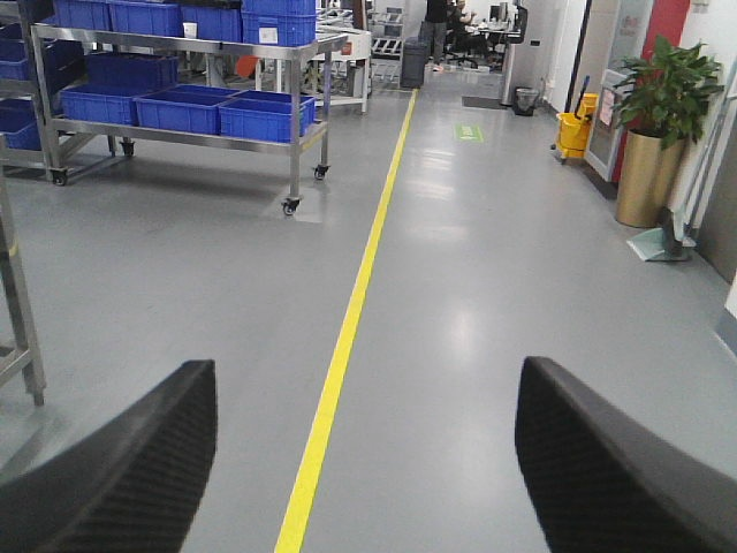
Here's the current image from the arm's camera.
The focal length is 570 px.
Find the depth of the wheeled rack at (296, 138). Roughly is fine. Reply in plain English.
The camera is separated from the wheeled rack at (296, 138) by 3.1 m.
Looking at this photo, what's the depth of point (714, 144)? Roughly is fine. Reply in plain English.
Point (714, 144) lies at roughly 2.9 m from the camera.
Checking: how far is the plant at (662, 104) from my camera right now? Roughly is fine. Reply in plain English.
The camera sees the plant at (662, 104) at a depth of 3.1 m.
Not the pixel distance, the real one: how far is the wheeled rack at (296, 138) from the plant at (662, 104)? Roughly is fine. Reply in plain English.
The segment joining the wheeled rack at (296, 138) and the plant at (662, 104) has a length of 2.0 m.
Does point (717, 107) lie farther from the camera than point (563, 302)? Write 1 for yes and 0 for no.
1
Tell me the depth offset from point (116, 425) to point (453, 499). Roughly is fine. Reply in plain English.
The difference in camera distance, point (453, 499) minus point (116, 425), is 1.4 m.
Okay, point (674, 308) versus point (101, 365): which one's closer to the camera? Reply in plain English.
Of point (674, 308) and point (101, 365), the shallower in depth is point (101, 365).
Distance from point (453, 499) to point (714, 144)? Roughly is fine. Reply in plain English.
As the crow flies, point (714, 144) to point (453, 499) is 2.4 m.
